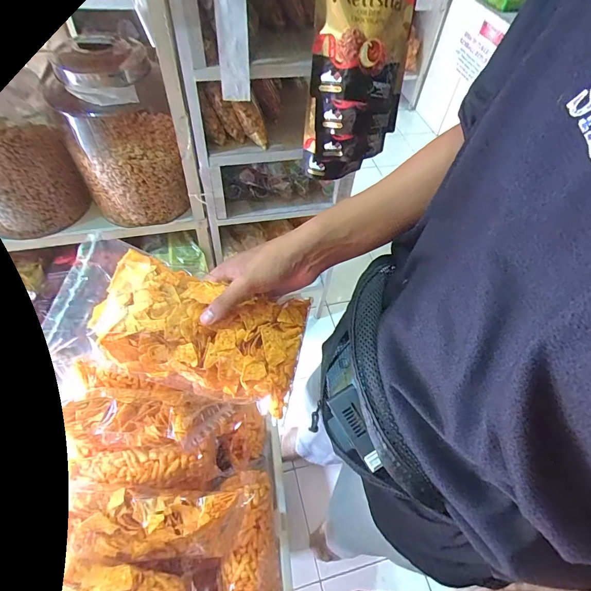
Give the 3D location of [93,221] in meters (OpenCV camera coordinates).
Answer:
(-0.510, -0.186, 0.929)

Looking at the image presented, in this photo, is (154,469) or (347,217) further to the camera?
(154,469)

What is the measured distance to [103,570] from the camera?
1.371 ft

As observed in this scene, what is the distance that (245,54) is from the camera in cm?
71.4

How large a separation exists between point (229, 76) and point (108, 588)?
74.5 cm

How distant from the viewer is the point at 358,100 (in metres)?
0.669

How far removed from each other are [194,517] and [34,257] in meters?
0.809

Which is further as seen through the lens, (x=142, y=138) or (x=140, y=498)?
(x=142, y=138)

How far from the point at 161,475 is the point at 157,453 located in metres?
0.029

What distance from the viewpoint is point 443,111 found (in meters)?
2.314

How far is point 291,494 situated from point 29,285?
3.144ft

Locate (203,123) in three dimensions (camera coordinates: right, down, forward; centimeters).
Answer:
(-19.4, -36.4, 77.9)

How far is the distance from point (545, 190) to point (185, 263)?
0.936 meters

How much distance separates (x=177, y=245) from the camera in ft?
3.354

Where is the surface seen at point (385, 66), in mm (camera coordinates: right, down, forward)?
(156, -396, 636)

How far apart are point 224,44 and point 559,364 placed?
720 millimetres

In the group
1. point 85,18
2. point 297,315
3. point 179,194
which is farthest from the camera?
point 85,18

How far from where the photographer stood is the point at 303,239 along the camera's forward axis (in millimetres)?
356

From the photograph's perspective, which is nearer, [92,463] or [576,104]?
[576,104]

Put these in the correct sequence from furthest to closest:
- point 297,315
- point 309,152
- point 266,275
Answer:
point 309,152 → point 297,315 → point 266,275

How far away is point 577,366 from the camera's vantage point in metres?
0.169

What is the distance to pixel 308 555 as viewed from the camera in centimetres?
108.5

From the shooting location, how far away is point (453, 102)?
220.7 cm
